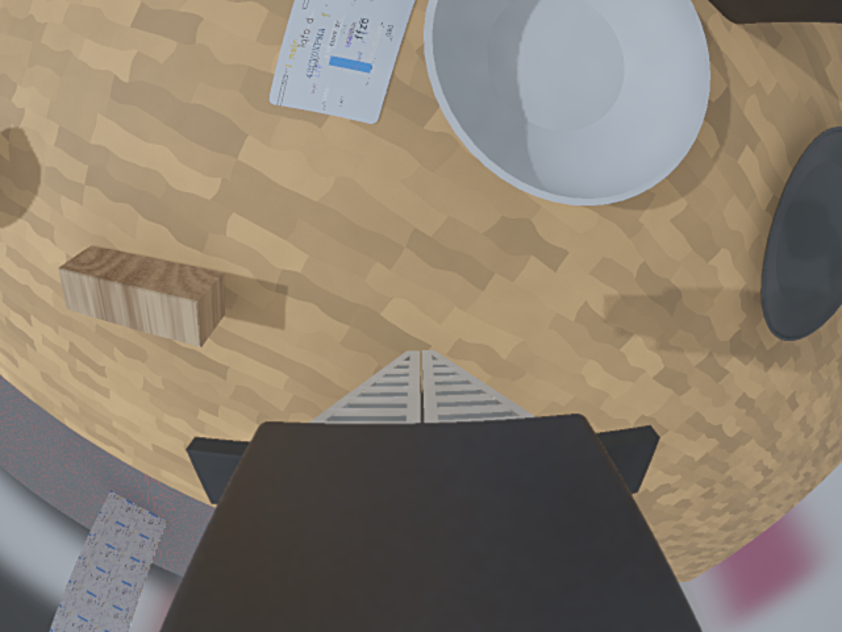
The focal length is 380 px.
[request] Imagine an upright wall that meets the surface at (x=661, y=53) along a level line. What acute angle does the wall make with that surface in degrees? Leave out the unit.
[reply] 46
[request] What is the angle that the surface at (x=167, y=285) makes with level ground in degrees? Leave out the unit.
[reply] 90
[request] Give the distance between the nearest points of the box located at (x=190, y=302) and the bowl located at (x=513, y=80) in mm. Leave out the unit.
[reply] 143
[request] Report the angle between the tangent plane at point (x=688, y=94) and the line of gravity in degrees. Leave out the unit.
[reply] 21
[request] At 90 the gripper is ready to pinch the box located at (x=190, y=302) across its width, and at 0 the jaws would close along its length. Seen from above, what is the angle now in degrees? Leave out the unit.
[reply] 15
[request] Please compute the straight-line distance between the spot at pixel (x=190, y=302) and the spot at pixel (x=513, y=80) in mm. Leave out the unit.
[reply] 186
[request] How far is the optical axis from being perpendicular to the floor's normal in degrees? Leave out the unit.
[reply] 59
